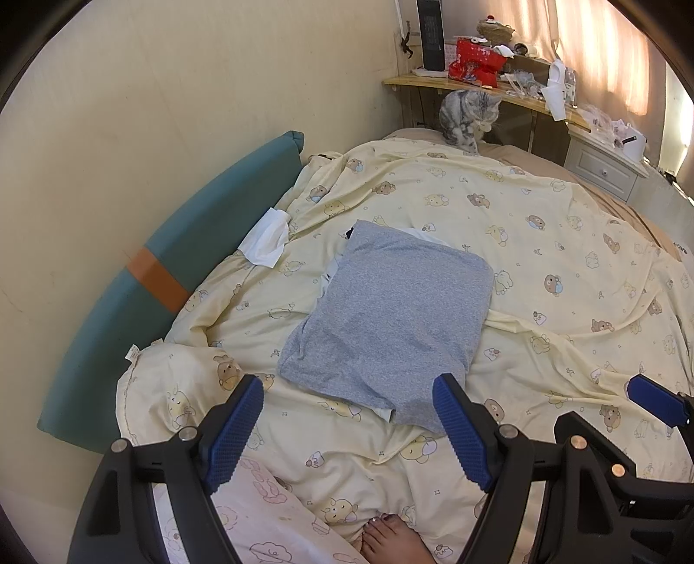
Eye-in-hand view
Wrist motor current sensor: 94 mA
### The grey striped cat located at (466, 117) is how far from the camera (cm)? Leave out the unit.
68.1

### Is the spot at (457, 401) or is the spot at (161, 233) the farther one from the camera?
spot at (161, 233)

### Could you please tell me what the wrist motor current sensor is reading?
The wrist motor current sensor reads 94 mA.

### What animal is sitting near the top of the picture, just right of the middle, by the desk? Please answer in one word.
Cat

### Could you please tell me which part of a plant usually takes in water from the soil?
The roots

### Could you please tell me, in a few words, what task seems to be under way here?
Handling or folding clothes

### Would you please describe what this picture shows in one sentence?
A gripper with blue pads is held over a bed with cream animal-print bedding, where a grey piece of clothing lies in the middle, a bare foot shows at the bottom and a grey striped cat sits near a cluttered desk at the back.

